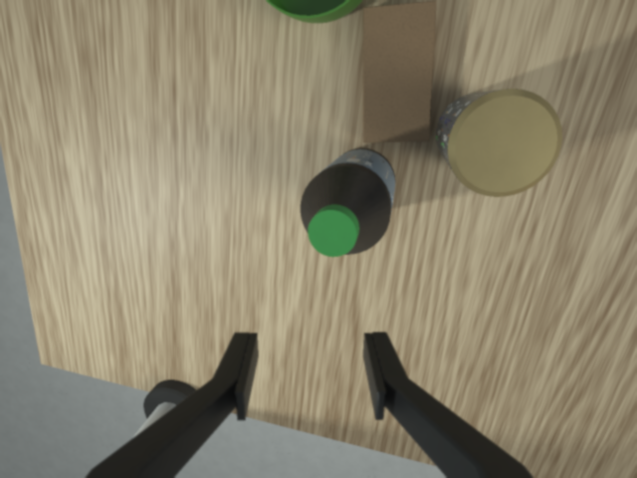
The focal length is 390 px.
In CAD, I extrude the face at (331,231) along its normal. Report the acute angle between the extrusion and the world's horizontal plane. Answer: roughly 90 deg
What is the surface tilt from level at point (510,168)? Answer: roughly 0 deg
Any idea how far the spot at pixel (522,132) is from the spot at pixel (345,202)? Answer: roughly 11.4 cm
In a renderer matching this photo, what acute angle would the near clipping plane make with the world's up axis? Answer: roughly 67 deg
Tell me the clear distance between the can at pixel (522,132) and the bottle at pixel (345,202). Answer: roughly 4.5 cm
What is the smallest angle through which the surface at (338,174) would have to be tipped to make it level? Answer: roughly 59 deg
